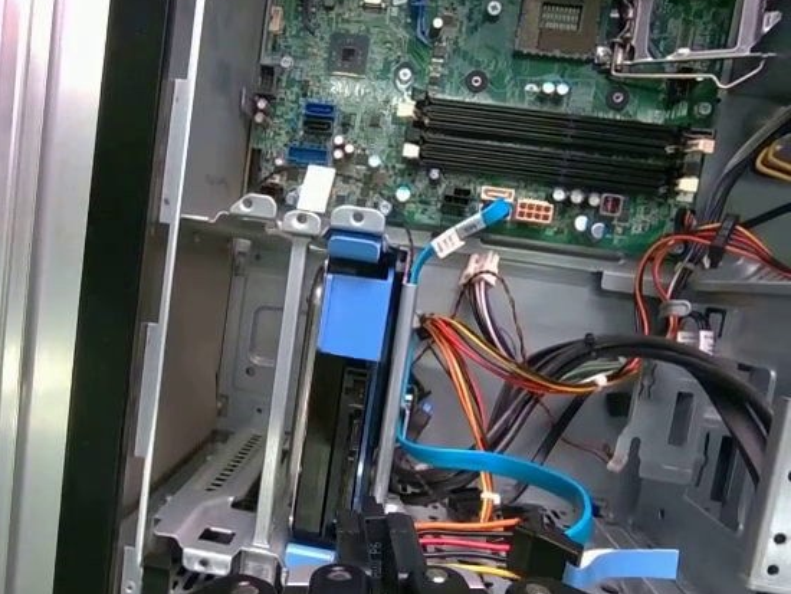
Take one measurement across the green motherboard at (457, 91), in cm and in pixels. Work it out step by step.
Real size ≈ 24.3 cm
Edge pixels: (262, 70), (712, 120)
Apparent size = √((712 − 262)² + (120 − 70)²) = 453 px
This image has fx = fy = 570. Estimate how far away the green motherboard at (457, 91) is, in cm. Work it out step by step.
Distance from the camera = focal length × real size / apparent size = 570 × 24.3 / 453 = 30.6 cm
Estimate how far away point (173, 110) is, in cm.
17.6
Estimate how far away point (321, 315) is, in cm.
18.6
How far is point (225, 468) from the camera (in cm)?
27.2
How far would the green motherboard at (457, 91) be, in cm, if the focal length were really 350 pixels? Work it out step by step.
Distance from the camera = focal length × real size / apparent size = 350 × 24.3 / 453 = 18.8 cm
